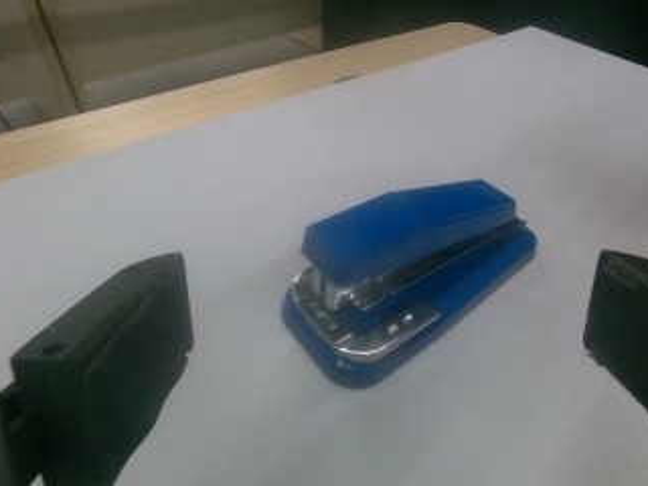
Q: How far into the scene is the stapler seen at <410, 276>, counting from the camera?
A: Maybe 0.184 m.
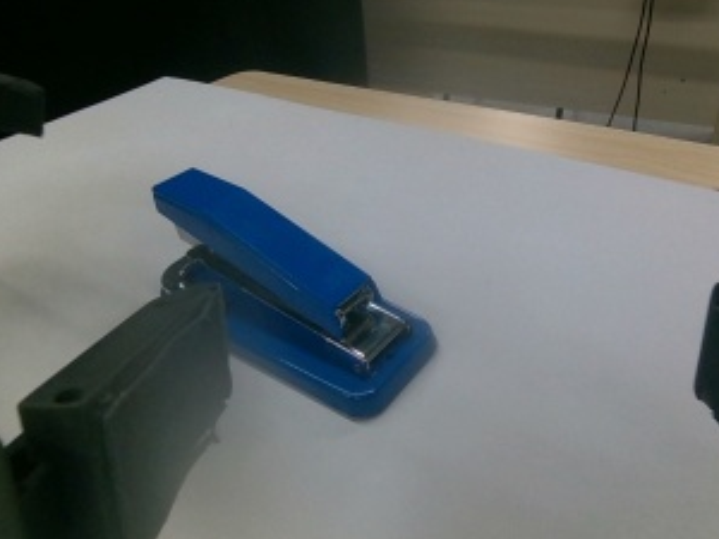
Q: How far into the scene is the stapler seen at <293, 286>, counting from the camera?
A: Maybe 0.197 m.
